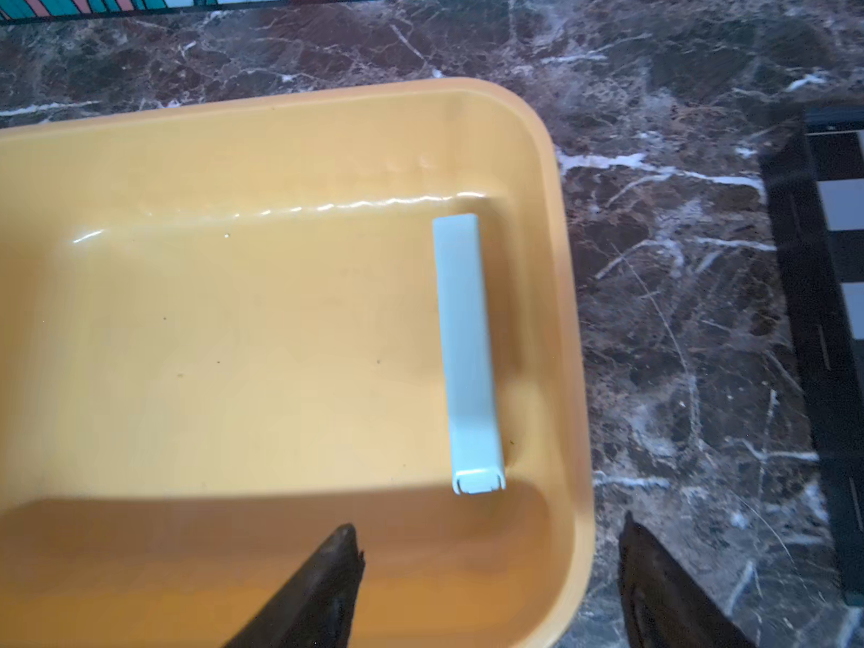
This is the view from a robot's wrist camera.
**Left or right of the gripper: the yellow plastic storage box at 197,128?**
left

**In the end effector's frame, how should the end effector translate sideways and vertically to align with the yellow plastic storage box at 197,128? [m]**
left by 0.157 m, up by 0.092 m

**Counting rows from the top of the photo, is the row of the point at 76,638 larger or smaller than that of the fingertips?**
larger

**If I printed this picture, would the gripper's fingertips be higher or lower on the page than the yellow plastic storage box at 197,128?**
lower

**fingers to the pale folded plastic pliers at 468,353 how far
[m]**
0.106 m

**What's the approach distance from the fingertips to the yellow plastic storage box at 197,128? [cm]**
15.6 cm

